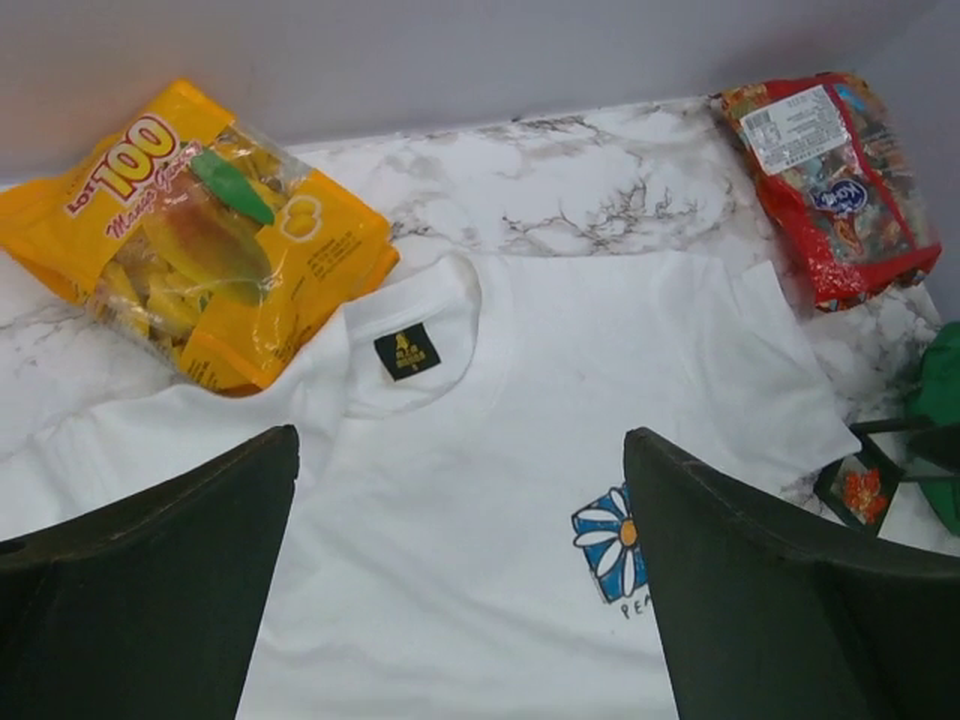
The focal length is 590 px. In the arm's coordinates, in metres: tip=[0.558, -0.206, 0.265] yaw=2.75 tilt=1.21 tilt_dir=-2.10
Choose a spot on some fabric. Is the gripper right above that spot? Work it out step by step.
Fabric: pixel (461, 576)
Where the gripper would land: (340, 508)
Error right in the image ~ 0.078 m
Error up in the image ~ -0.040 m
Image right, in the arm's axes = (cos(yaw), sin(yaw)) = (cos(2.75), sin(2.75)) = (-0.924, 0.382)
Image up, in the arm's axes = (-sin(yaw), cos(yaw)) = (-0.382, -0.924)
Move = error right * image right + error up * image up = 0.078 * (-0.924, 0.382) + (-0.040) * (-0.382, -0.924) = (-0.057, 0.067) m
Target = tip + move = (0.558, -0.206) + (-0.057, 0.067) = (0.501, -0.139) m
Distance to move = sqrt((-0.057)**2 + 0.067**2) = 0.088 m
Lined up (within 0.02 m)? 0.088 >= 0.02, so no
